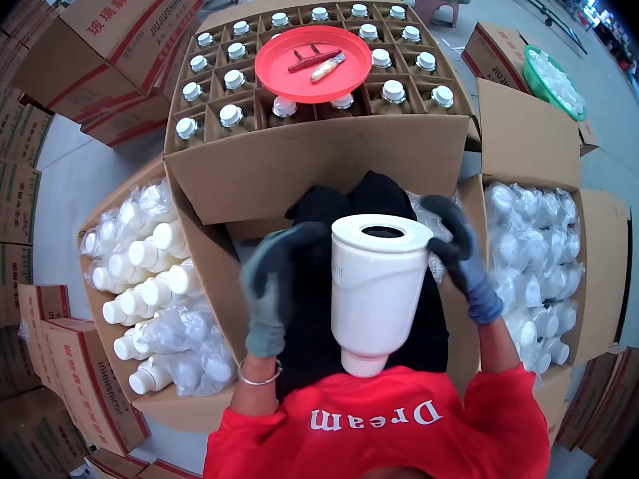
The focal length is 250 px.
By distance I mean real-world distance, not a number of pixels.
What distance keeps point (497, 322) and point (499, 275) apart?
34.5cm

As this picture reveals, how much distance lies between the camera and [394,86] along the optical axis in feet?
1.343

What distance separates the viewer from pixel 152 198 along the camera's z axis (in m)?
0.561

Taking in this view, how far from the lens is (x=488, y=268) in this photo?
0.522 m

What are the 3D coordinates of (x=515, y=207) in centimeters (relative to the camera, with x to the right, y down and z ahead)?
(56.2, -9.0, 52.8)

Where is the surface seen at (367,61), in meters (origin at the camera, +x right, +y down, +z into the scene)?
(0.099, -0.353, 0.385)

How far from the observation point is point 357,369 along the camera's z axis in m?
0.349

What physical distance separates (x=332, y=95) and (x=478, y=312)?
44.2 cm

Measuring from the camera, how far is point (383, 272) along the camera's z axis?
26.9cm

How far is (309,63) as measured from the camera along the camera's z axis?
0.416 m

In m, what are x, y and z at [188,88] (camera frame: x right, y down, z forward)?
(-0.312, -0.368, 0.445)

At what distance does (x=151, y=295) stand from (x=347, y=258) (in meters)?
0.619

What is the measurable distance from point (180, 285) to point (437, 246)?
0.611 metres

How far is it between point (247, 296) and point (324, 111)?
42.6cm

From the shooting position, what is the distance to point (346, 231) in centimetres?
29.6

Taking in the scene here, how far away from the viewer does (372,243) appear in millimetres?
274

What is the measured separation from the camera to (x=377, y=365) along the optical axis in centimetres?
34.7
